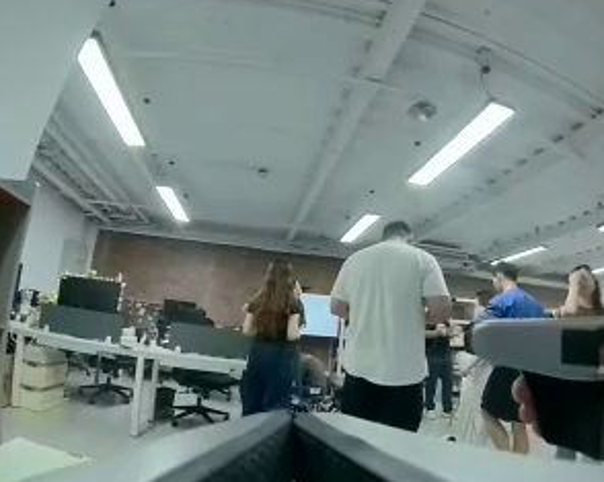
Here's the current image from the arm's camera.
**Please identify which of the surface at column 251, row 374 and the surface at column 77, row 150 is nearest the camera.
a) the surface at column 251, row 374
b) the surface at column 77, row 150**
a)

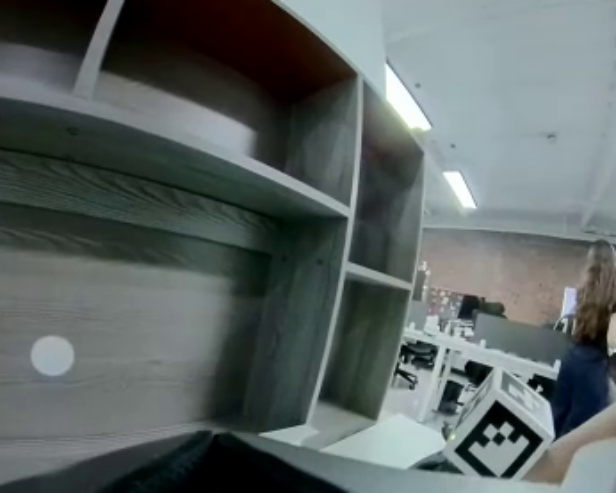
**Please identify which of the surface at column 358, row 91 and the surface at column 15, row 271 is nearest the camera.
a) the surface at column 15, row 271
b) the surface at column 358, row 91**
a)

